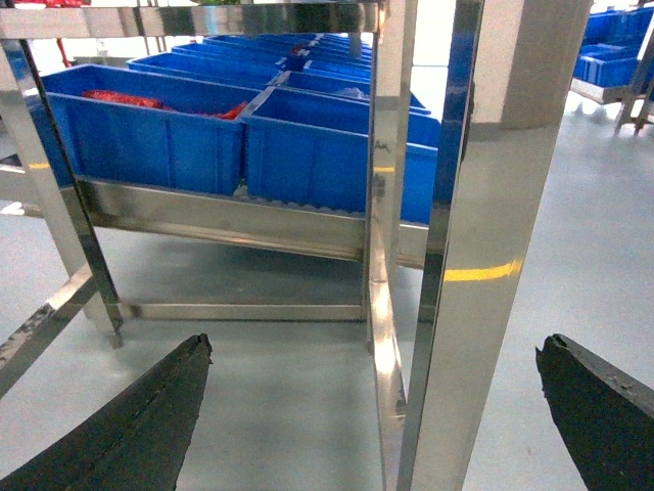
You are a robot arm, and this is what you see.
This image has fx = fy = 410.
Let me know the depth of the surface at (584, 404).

84 mm

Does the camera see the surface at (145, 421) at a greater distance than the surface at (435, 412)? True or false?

False

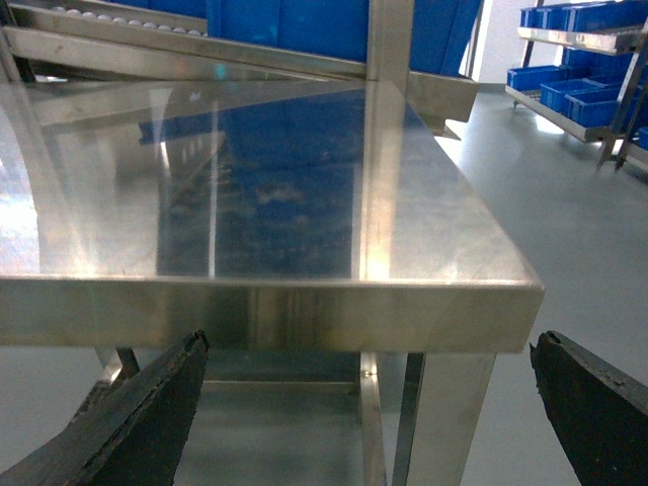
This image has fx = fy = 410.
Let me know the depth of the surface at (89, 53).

676 mm

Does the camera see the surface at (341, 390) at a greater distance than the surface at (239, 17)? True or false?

True

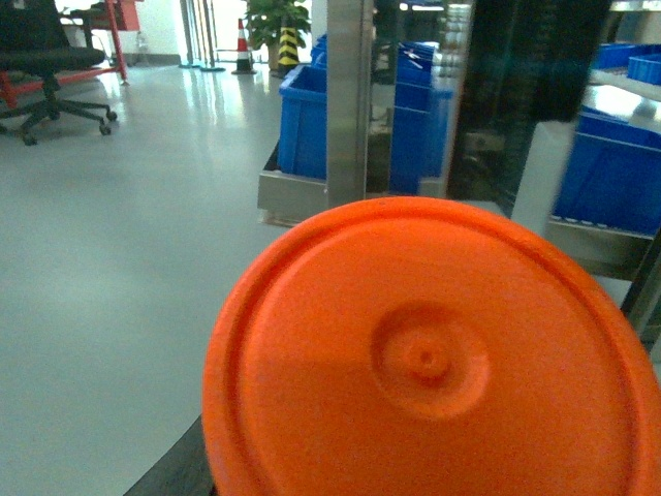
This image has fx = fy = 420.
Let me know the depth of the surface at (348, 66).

626 mm

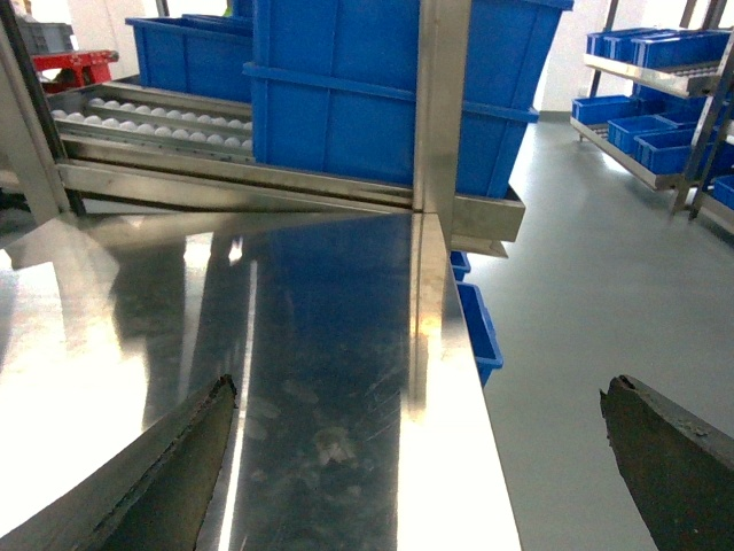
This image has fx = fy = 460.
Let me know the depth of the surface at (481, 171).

795 mm

